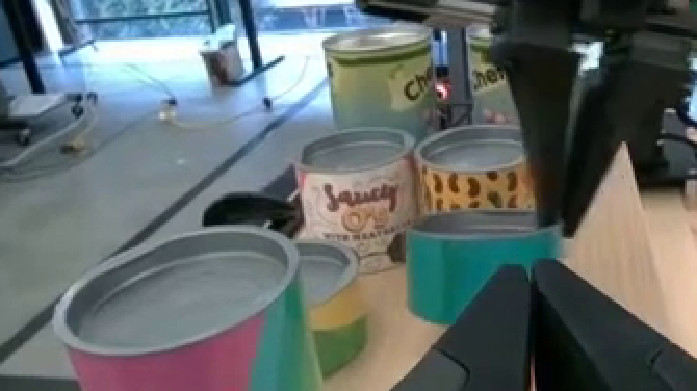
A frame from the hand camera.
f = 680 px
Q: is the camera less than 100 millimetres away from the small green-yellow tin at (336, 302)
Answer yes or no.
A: No.
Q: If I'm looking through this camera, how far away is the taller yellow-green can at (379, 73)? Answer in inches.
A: 15.3 inches.
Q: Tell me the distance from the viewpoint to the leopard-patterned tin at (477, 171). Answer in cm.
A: 30.5 centimetres.
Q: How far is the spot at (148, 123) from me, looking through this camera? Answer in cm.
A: 412.1 centimetres.
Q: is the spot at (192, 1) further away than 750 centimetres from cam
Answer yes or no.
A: No.
